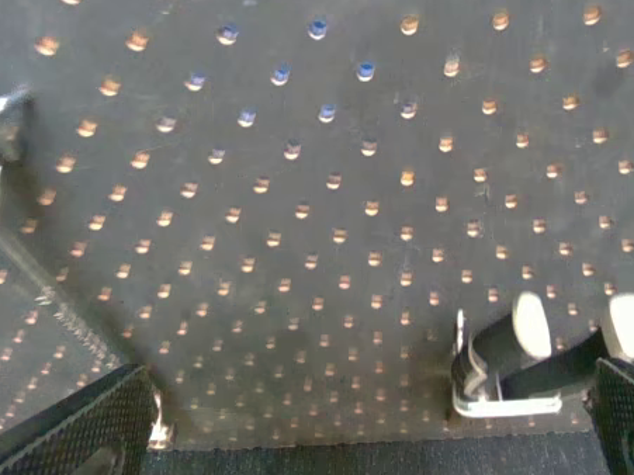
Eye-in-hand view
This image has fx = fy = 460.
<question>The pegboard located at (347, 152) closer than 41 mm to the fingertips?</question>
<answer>No.</answer>
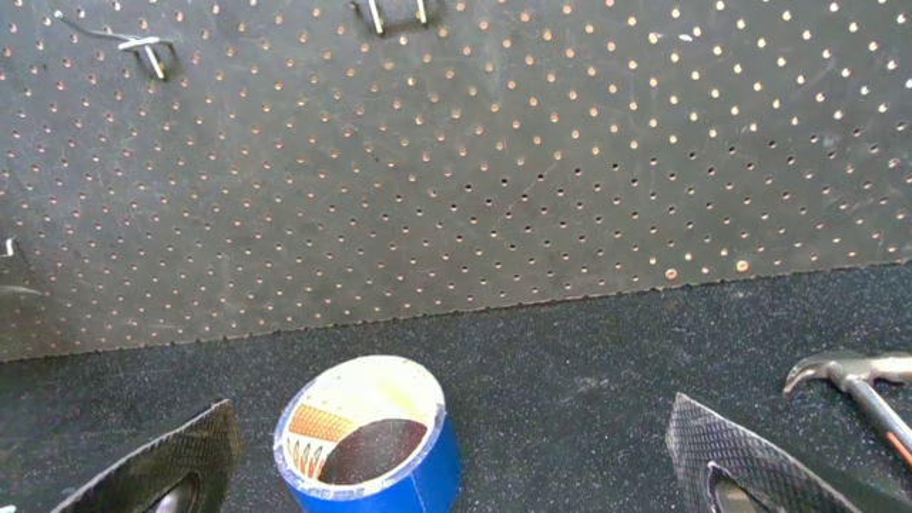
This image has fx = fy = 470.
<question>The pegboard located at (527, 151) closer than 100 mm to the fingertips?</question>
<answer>No.</answer>
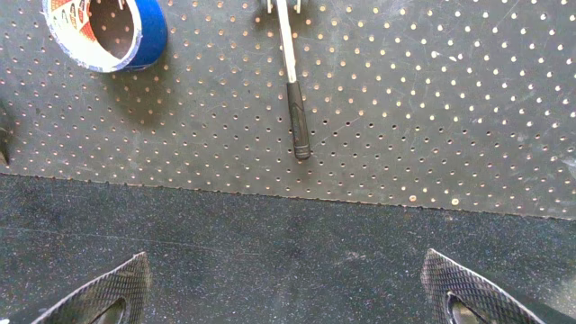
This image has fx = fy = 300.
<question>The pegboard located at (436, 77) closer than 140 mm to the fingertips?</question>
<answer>No.</answer>
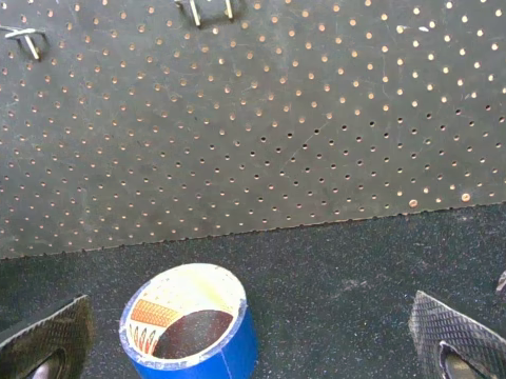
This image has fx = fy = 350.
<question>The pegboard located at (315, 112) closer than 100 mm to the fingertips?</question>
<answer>No.</answer>
